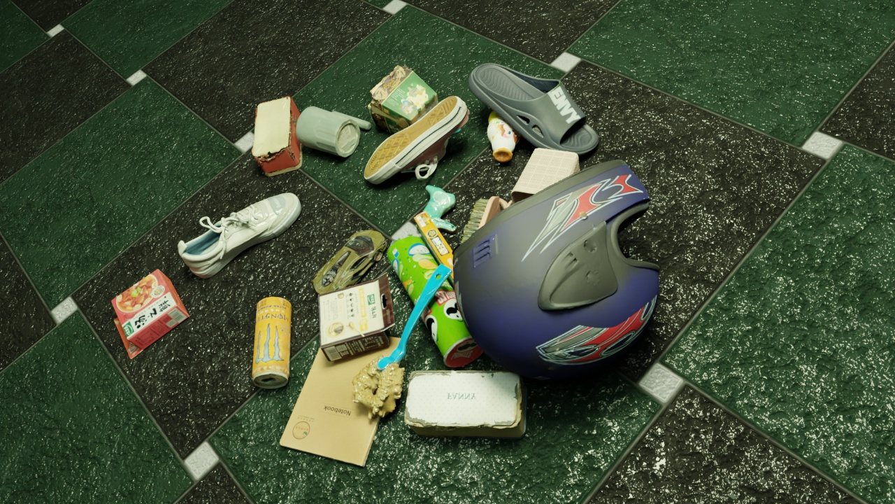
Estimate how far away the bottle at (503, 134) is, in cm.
119.4
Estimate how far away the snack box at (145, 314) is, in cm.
117.9
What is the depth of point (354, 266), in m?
1.109
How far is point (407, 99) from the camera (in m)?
1.224
